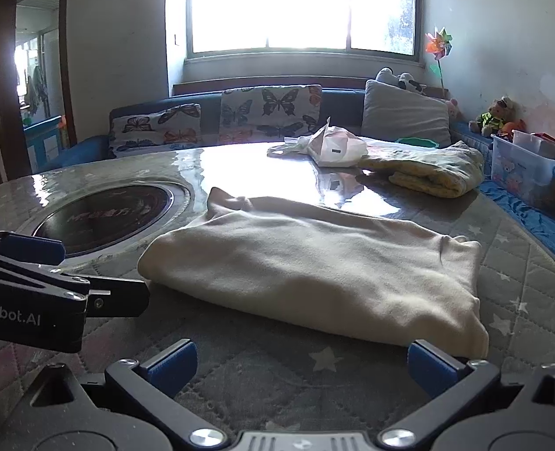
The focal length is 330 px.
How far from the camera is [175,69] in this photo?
212.4cm

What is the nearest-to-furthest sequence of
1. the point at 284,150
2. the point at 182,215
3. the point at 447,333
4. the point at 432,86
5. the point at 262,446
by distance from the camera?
the point at 262,446 → the point at 447,333 → the point at 182,215 → the point at 284,150 → the point at 432,86

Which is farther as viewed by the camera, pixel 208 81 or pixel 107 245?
pixel 208 81

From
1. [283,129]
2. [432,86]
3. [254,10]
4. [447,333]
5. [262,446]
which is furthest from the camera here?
[254,10]

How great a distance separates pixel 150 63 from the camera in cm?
188.9

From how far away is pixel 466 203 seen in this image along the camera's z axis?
1.362 feet

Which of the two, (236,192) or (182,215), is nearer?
(182,215)

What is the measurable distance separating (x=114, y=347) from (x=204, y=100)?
1.924 meters

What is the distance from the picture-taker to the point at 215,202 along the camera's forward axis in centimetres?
35.1

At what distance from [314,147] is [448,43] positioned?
1.990 metres

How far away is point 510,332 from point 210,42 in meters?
2.927

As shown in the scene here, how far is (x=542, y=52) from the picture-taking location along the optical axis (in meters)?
1.097

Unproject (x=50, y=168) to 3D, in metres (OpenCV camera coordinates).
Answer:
(-1.147, -0.321, 1.349)

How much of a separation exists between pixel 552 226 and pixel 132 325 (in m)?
1.422

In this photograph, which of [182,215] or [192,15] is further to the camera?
[192,15]

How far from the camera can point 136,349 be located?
0.207 m

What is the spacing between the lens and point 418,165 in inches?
17.54

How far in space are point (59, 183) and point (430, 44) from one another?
2.282 meters

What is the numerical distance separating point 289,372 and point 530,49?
1.995m

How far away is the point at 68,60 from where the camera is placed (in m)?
1.766

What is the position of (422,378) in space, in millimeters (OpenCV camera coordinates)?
(55, 58, 106)

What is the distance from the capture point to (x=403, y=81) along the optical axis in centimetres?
191.3

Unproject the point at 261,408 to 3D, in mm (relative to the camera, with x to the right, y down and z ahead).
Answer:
(-11, 103, 165)
